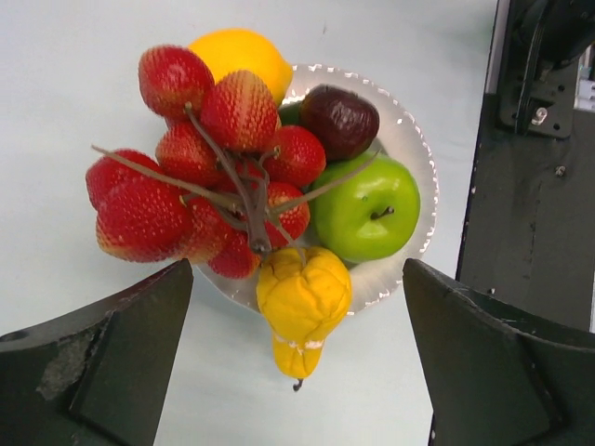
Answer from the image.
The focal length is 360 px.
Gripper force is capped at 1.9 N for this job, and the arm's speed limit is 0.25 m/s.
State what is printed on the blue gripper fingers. The gripper fingers are black or dark grey, not blue, and no print is visible on them.
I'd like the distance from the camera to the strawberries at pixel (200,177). Approximately 166 millimetres
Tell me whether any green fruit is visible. Yes, there is.
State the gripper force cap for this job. 1.9 N
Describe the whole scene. A round, pale dish full of fruit sits on a light surface, with a large bunch of red strawberries on stems, a green apple, a dark oval fruit and yellow produce. Two dark gripper fingers reach in from the bottom corners. Black equipment or furniture is visible along the right side.
